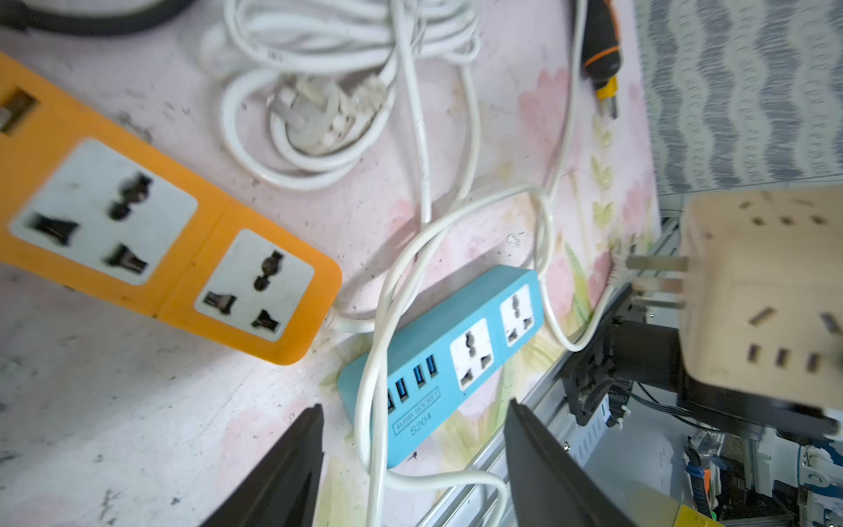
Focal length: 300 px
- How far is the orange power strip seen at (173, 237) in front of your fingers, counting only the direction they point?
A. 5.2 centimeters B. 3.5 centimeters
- B. 3.5 centimeters
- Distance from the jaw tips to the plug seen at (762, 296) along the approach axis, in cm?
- 1.4 centimeters.
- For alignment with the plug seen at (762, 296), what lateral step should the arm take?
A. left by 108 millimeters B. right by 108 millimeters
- B. right by 108 millimeters
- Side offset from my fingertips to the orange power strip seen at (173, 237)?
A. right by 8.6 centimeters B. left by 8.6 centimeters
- B. left by 8.6 centimeters
